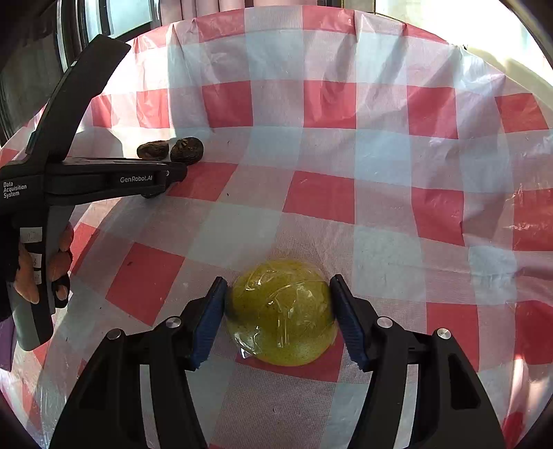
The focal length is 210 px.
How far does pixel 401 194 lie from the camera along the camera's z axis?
0.170m

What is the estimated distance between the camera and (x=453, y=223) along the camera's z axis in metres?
0.146

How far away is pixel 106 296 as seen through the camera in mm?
118

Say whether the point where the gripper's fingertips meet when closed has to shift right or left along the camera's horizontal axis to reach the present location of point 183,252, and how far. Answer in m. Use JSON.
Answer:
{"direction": "left", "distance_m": 0.069}

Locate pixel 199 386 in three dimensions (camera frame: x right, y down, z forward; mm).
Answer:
(-43, 86, 88)

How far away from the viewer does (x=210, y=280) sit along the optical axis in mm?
129

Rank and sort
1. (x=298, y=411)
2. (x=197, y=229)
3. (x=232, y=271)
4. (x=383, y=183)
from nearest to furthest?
(x=298, y=411)
(x=232, y=271)
(x=197, y=229)
(x=383, y=183)

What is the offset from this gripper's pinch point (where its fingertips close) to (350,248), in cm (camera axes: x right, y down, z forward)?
(5.0, -2.3, 1.2)

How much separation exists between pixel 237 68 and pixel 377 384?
0.259 m

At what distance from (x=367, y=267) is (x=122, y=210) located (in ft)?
0.739

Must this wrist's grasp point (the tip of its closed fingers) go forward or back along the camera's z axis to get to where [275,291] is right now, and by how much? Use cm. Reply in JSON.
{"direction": "back", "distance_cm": 3.4}

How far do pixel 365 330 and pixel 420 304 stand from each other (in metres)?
0.072

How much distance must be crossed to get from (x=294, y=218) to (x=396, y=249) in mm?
81

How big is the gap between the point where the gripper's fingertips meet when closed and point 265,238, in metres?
0.037

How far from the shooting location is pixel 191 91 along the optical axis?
192 mm

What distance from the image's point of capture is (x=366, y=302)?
0.092 metres

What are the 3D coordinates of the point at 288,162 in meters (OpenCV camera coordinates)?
(0.010, -0.065, 0.200)

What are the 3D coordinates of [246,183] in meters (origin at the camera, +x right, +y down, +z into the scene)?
(-0.027, -0.041, 0.185)

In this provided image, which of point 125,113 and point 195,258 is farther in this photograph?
point 125,113

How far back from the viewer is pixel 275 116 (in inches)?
8.18

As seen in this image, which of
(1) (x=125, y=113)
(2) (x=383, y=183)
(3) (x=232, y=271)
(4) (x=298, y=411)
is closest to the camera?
(4) (x=298, y=411)

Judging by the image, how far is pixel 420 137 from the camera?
0.162 meters

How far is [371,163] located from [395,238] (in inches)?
3.14

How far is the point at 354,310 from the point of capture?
0.276 ft

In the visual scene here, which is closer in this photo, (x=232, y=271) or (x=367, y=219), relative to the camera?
(x=232, y=271)

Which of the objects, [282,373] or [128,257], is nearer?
[282,373]

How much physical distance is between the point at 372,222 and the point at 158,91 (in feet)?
0.898
